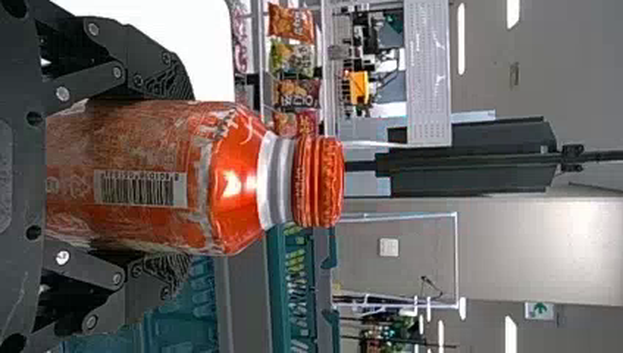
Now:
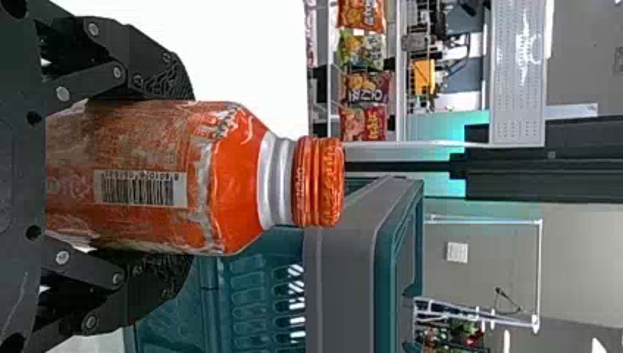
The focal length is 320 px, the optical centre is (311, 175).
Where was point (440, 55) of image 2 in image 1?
[372, 67]
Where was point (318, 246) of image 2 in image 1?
hidden
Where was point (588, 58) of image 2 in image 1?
[491, 73]
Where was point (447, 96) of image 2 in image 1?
[381, 106]
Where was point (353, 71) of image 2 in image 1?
[285, 77]
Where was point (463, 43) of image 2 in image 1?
[393, 57]
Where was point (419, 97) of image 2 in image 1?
[355, 107]
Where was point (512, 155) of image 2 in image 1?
[426, 154]
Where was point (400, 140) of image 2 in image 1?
hidden
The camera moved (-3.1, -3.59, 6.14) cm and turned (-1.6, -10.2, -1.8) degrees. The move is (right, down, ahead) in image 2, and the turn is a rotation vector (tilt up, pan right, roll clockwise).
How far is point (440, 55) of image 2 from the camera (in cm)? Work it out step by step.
In image 1: (372, 67)
Lens distortion: small
With the camera's turn undone = (372, 67) rotated by (1.6, 10.2, 1.8) degrees = (439, 54)
Shift in x = 439 − 440 = -1 px, too small to triangulate
Estimated depth ≈ 735.4 cm
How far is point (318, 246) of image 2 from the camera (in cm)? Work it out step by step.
In image 1: hidden, so can't triangulate
Estimated depth ≈ 20.4 cm
